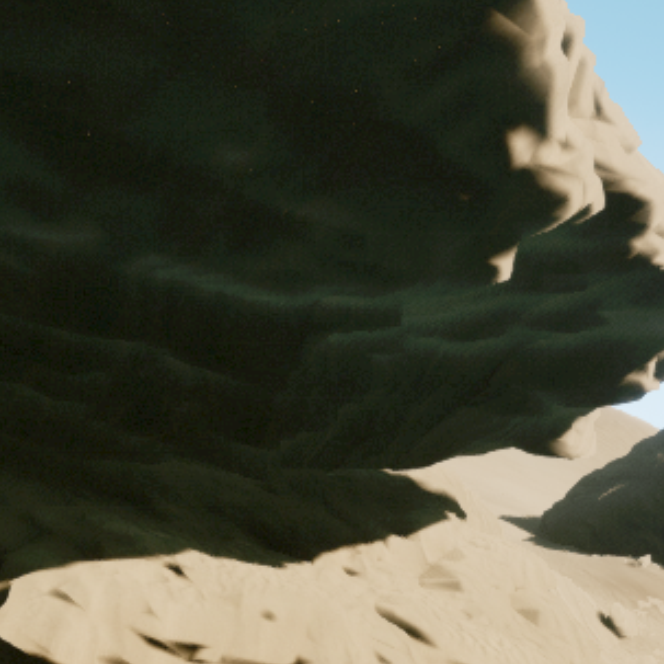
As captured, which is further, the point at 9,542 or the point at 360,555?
the point at 360,555

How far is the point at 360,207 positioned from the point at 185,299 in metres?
3.29

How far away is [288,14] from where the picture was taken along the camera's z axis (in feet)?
19.6

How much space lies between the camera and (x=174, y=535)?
11.7 m

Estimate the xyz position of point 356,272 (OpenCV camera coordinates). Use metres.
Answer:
(0.35, -0.67, 8.98)

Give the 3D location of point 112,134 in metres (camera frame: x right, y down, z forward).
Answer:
(-1.87, -1.65, 6.74)

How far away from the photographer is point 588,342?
15501mm

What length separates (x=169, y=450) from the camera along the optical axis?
534 inches

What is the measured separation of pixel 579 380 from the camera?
16.0m

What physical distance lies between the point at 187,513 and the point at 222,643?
570 centimetres

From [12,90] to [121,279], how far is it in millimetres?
2984

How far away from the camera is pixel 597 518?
5066cm

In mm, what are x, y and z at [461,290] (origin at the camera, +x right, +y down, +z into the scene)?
(1838, -524, 9823)

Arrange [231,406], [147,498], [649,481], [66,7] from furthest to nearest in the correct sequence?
[649,481] > [147,498] > [231,406] > [66,7]

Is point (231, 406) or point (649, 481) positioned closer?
point (231, 406)

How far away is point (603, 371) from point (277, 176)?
11240mm

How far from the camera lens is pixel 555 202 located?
826 centimetres

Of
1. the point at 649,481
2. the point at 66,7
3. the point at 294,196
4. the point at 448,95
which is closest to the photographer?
the point at 66,7

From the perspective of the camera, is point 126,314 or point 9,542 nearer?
point 126,314

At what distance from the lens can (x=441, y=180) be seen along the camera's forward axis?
24.2ft

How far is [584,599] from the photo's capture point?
33007mm

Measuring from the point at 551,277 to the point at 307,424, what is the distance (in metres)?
4.97

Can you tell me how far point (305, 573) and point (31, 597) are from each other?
218 inches
